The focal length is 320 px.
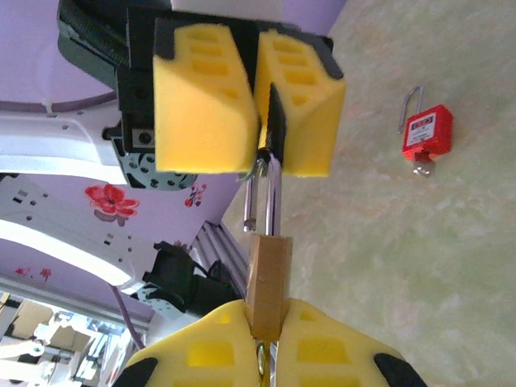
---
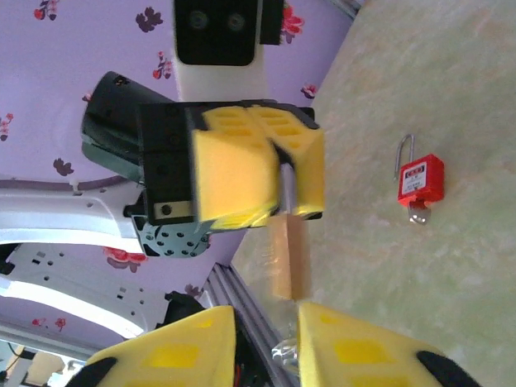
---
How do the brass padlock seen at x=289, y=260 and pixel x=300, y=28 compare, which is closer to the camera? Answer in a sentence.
The brass padlock seen at x=289, y=260 is closer to the camera.

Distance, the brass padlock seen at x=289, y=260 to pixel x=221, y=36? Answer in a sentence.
It's about 12.1 cm.

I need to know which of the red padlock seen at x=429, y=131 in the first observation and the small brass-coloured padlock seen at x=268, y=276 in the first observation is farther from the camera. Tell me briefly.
Probably the red padlock.

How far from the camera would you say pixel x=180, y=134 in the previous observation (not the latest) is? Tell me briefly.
Approximately 9.0 cm.

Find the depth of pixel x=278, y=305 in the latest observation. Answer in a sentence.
It's roughly 47.8 cm from the lens.

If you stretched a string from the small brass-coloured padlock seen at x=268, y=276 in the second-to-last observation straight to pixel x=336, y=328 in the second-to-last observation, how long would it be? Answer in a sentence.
I get 2.0 cm.

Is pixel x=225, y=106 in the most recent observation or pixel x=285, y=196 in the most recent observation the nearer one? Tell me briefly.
Should be pixel x=285, y=196 in the most recent observation.

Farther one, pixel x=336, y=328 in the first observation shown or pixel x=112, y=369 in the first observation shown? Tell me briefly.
Pixel x=112, y=369 in the first observation shown, by depth.

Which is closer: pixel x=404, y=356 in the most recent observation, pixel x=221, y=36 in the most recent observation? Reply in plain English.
Pixel x=404, y=356 in the most recent observation, by the look of it.

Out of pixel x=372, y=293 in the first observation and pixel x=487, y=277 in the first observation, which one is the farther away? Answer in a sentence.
Pixel x=372, y=293 in the first observation is farther.

